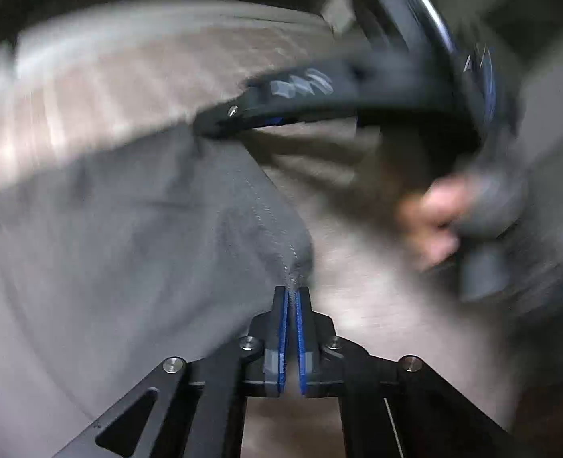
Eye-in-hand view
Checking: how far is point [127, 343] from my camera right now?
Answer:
10.3 centimetres
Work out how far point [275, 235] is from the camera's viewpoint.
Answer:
15.4 centimetres
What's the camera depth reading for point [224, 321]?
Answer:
12.5 centimetres
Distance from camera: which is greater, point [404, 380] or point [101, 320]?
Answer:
point [101, 320]
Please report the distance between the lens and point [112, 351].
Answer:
9.8 centimetres
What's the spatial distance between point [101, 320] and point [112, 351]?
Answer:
1.8 centimetres
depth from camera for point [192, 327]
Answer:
11.9 centimetres
